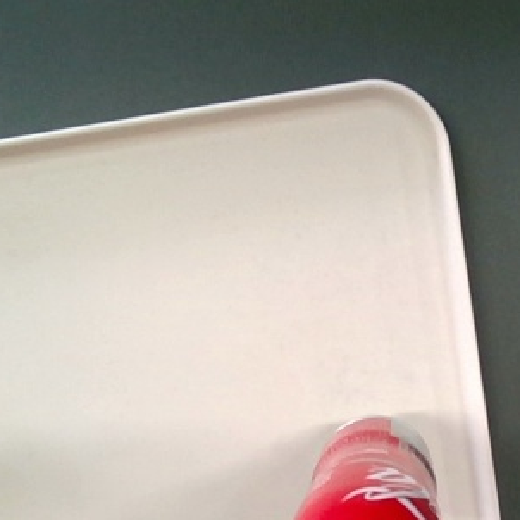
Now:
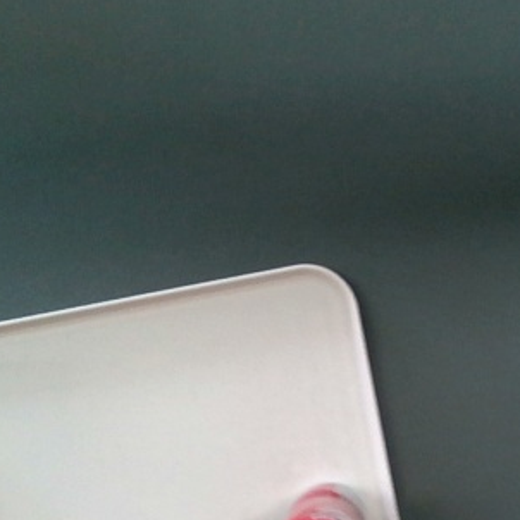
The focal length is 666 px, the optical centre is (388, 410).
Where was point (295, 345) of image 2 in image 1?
[357, 203]
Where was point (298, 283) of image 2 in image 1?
[365, 109]
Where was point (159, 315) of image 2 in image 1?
[162, 151]
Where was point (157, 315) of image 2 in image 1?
[159, 151]
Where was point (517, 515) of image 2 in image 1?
out of view
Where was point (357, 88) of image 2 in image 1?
out of view
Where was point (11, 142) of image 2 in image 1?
out of view
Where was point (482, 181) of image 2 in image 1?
out of view
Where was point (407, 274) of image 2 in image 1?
out of view
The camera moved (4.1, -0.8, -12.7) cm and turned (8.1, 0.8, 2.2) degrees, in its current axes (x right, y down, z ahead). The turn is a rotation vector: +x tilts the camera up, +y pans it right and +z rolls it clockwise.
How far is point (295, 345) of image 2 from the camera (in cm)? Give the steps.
Same point in image 1: (357, 203)
Lens distortion: small
Without the rotation = (357, 203) rotated by (-8.1, -0.8, -2.2) degrees = (343, 304)
Shift in x = 343 - 295 = 48 px
Pixels from centre = 343 - 388 = -45 px
Depth = (focal length * move right - pixels from centre * move ahead) / shift = (666 * 4.1 - (-45) * (-12.7)) / 48 = (2730.6 - 571.5) / 48 = 2159.1 / 48 = 45.0 cm
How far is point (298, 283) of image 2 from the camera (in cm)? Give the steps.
Same point in image 1: (365, 109)
Lens distortion: small
Without the rotation = (365, 109) rotated by (-8.1, -0.8, -2.2) degrees = (348, 217)
Shift in y = 217 - 283 = -66 px
Pixels from centre = 217 - 410 = -193 px
Depth = (focal length * move down - pixels from centre * move ahead) / shift = (666 * (-0.8) - (-193) * (-12.7)) / (-66) = (-532.8 - 2451.1) / (-66) = -2983.9 / (-66) = 45.2 cm
